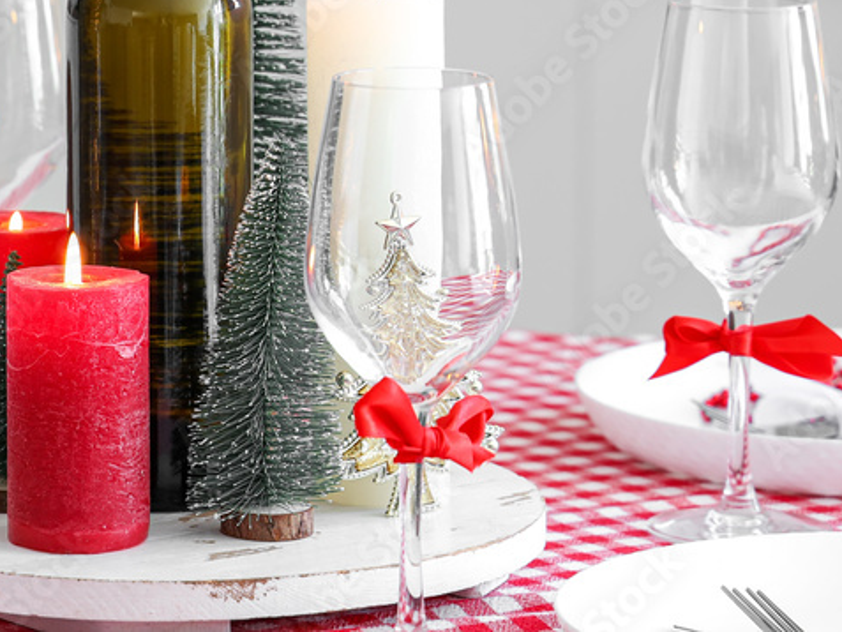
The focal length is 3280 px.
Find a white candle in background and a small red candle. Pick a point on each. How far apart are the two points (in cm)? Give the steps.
White candle in background: at (375, 46), depth ≈ 130.2 cm
Small red candle: at (76, 406), depth ≈ 123.6 cm
Difference in the image plane ≈ 17.9 cm
Depth difference = 130.2 − 123.6 = 6.6 cm
Straight-line distance = √(difference in the image plane² + depth difference²) = √(17.9² + 6.6²) = 19.1 cm
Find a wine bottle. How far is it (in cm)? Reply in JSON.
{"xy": [159, 90], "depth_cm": 128.1}
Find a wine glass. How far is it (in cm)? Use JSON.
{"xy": [738, 182], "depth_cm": 133.1}
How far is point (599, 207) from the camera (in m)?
2.565
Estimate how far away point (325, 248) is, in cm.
116.8
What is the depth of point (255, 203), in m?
1.269
